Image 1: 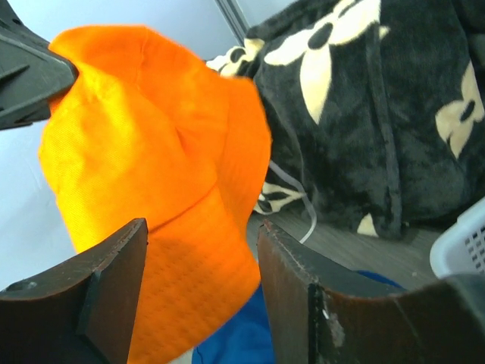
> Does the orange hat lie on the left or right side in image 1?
left
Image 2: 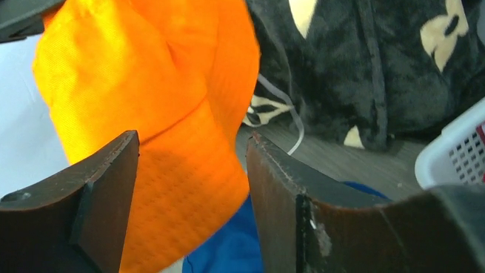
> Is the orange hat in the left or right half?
left
